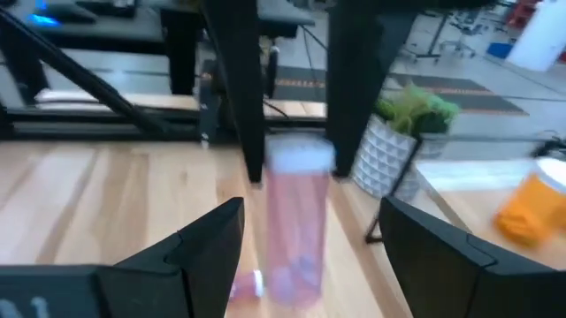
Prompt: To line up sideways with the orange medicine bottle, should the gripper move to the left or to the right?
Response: Right

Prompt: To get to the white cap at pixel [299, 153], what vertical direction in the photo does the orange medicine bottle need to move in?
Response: Up

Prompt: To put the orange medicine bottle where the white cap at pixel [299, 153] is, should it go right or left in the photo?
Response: Left

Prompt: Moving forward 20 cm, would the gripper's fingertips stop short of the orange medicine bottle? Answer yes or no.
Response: No

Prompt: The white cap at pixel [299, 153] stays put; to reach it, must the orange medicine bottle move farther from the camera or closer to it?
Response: Closer

